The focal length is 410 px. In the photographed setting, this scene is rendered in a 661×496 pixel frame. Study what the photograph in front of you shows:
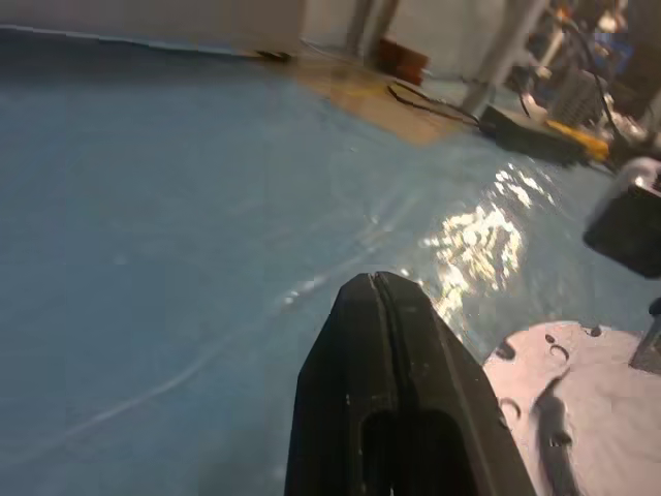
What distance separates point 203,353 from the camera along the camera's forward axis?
0.519 feet

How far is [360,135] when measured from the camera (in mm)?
456

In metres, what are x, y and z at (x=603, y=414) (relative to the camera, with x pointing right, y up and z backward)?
(0.095, -0.056, -0.140)

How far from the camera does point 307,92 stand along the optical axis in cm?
53.6

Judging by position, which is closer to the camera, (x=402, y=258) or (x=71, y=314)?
(x=71, y=314)

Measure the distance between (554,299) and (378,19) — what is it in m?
0.811

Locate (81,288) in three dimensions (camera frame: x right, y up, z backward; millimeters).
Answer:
(-105, -14, -168)

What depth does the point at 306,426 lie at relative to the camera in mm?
64

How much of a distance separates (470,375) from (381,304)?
0.021 metres

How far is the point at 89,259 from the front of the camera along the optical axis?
0.182 metres

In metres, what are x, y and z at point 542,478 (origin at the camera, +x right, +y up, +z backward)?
(0.066, -0.070, -0.125)

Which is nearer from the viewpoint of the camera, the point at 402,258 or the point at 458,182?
the point at 402,258

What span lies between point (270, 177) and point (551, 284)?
0.227 meters

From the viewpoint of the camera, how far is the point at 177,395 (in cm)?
14.2

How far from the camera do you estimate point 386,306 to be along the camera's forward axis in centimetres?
7.9

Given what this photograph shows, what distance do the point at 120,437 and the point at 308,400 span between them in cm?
9.1

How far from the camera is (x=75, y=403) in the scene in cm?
13.0

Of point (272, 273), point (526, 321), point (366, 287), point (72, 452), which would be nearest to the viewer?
point (366, 287)

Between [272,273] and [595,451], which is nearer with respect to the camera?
[595,451]

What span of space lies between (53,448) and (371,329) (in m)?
0.110

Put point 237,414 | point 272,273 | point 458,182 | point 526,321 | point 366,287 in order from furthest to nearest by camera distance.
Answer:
point 458,182, point 526,321, point 272,273, point 237,414, point 366,287

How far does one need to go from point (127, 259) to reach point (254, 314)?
6.6 cm

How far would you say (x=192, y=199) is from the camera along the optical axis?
0.246 metres
